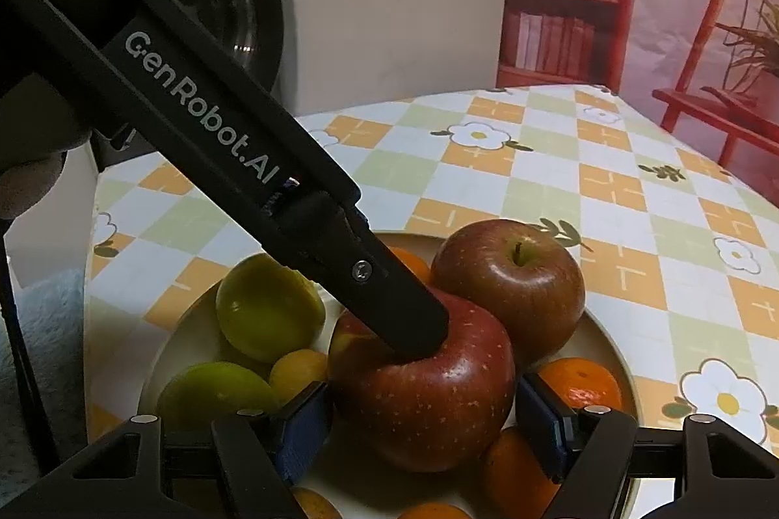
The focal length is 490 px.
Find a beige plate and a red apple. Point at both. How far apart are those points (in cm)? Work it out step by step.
Beige plate: pixel (370, 491), depth ~ 16.6 cm
Red apple: pixel (428, 415), depth ~ 12.0 cm
Difference across the image ~ 4.9 cm
Depth difference = 16.6 - 12.0 = 4.6 cm
Straight-line distance = sqrt(difference across the image**2 + depth difference**2) = sqrt(4.9**2 + 4.6**2) = 6.7 cm
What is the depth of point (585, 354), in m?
0.20
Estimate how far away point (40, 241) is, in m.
0.73
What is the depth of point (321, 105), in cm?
126.9
